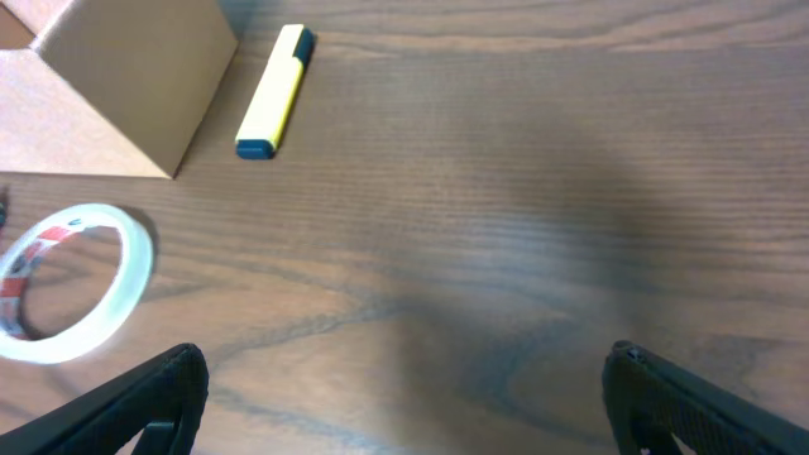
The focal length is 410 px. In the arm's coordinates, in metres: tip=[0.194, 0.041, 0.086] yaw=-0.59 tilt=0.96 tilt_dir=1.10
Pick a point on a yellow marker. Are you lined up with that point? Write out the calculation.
Yellow marker: at (262, 124)
Where the gripper would land if it went straight down: (437, 416)
Offset right in the picture ~ -0.105 m
Offset up in the picture ~ 0.169 m
Picture right, in the arm's axes = (cos(yaw), sin(yaw)) = (cos(-0.59), sin(-0.59)) = (0.831, -0.556)
Picture up, in the arm's axes = (-sin(yaw), cos(yaw)) = (0.556, 0.831)
Move = offset right * picture right + offset up * picture up = -0.105 * (0.831, -0.556) + 0.169 * (0.556, 0.831) = (0.007, 0.199) m
New position = tip + move = (0.194, 0.041) + (0.007, 0.199) = (0.201, 0.240) m
Length of the move = sqrt(0.007**2 + 0.199**2) = 0.199 m
Lined up (within 0.02 m)? 0.199 >= 0.02, so no
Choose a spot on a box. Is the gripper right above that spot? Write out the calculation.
Box: at (114, 63)
Where the gripper would land if it went straight down: (437, 416)
Offset right in the picture ~ -0.152 m
Offset up in the picture ~ 0.156 m
Picture right, in the arm's axes = (cos(yaw), sin(yaw)) = (cos(-0.59), sin(-0.59)) = (0.831, -0.556)
Picture up, in the arm's axes = (-sin(yaw), cos(yaw)) = (0.556, 0.831)
Move = offset right * picture right + offset up * picture up = -0.152 * (0.831, -0.556) + 0.156 * (0.556, 0.831) = (-0.040, 0.214) m
New position = tip + move = (0.194, 0.041) + (-0.040, 0.214) = (0.154, 0.255) m
Length of the move = sqrt((-0.040)**2 + 0.214**2) = 0.218 m
Lined up (within 0.02 m)? 0.218 >= 0.02, so no
